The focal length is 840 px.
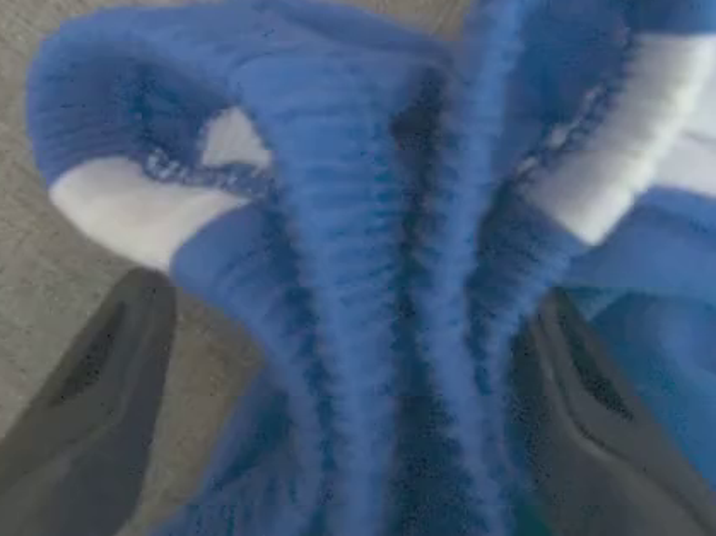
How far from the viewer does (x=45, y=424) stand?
81mm

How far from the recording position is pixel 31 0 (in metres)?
0.122

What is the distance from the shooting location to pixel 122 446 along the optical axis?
0.086 meters

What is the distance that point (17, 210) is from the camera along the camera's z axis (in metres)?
0.124

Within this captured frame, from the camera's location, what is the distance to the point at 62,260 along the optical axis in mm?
125

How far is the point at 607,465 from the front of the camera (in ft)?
0.263
